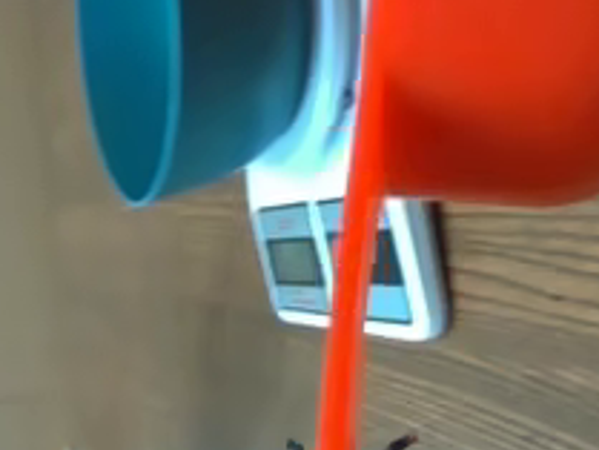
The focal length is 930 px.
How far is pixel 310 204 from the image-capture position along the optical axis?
437mm

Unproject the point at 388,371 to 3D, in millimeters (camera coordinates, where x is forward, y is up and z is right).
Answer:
(432, -67, 42)

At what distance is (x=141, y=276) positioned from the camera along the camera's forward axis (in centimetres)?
80.9

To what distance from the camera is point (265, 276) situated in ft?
1.826

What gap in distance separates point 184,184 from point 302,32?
78mm

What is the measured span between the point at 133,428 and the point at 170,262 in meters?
0.236

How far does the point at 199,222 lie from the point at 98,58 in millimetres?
202

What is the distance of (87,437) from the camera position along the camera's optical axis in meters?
1.094

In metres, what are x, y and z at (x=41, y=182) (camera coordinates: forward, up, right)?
(1.162, 0.054, -0.315)

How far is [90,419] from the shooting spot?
1.068 meters

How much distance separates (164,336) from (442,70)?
687 millimetres

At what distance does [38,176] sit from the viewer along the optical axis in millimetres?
1160

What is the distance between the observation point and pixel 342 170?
0.401 meters

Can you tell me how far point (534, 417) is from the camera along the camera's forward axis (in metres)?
0.336

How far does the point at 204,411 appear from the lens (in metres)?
0.684

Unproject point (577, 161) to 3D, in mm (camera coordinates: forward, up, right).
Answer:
(97, 7, 30)
